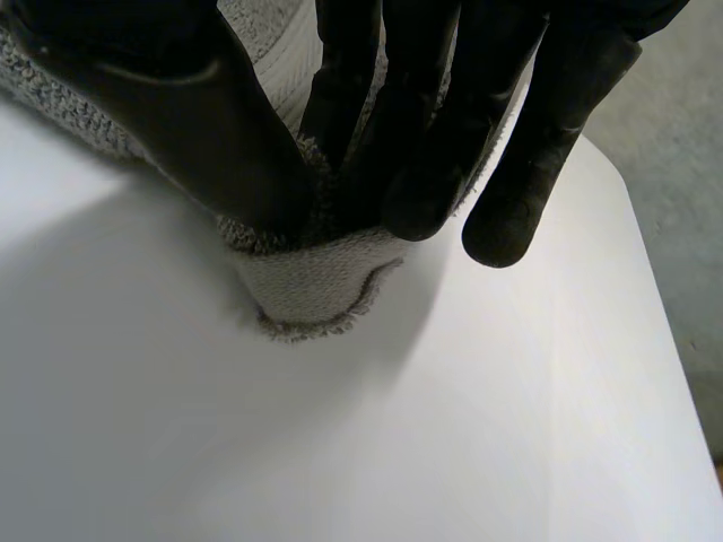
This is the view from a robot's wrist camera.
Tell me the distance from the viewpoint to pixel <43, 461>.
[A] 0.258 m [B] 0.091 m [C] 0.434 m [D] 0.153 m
B
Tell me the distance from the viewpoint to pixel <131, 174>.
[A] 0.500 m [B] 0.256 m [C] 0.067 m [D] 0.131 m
D
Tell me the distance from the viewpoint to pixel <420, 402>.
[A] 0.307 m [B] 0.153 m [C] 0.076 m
B
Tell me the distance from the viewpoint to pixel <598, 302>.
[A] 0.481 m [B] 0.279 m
B
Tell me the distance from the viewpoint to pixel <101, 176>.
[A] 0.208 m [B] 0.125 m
B
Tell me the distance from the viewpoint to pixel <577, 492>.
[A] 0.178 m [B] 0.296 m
A
